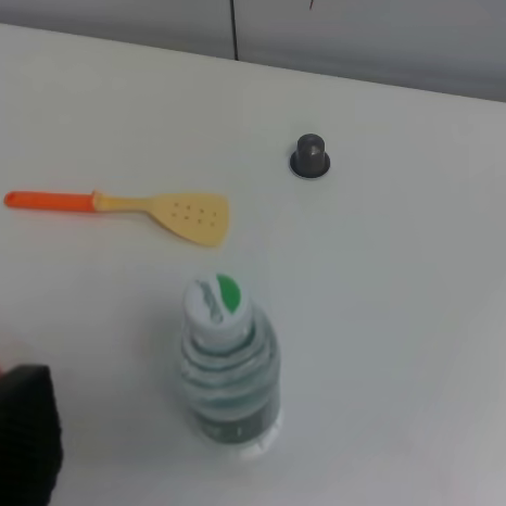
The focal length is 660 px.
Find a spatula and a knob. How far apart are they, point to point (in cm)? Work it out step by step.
Spatula: pixel (125, 209), depth ≈ 52.7 cm
Knob: pixel (311, 156), depth ≈ 55.1 cm
Offset in the image plane ≈ 15.4 cm
Depth offset = 55.1 - 52.7 = 2.4 cm
Straight-line distance = sqrt(offset in the image plane^2 + depth offset^2) = sqrt(15.4^2 + 2.4^2) = 15.6 cm
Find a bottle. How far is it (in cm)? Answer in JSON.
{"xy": [230, 366], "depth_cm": 33.5}
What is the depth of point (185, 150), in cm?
57.5
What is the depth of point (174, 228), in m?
0.52
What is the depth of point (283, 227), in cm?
54.2
